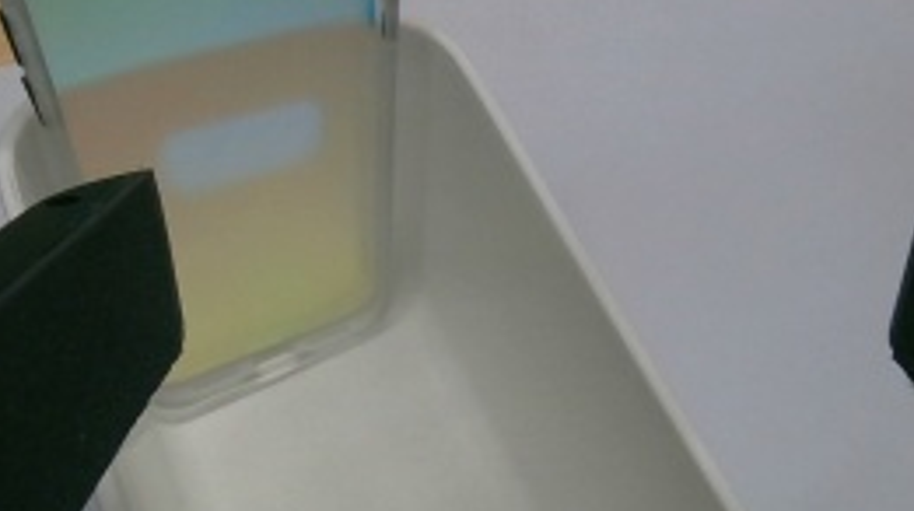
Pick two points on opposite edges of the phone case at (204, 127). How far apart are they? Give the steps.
True size ~ 8.2 cm
Opposite edges: (36, 127), (393, 127)
Apparent size = 393 - 36 = 357 px
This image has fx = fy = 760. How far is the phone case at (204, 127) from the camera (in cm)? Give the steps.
Depth = focal length * true size / apparent size = 760 * 8.2 / 357 = 17.5 cm
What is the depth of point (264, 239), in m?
0.217
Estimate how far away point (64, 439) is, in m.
0.071
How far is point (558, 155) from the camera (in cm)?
28.7
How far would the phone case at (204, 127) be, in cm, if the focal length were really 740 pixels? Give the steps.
Depth = focal length * true size / apparent size = 740 * 8.2 / 357 = 17.0 cm
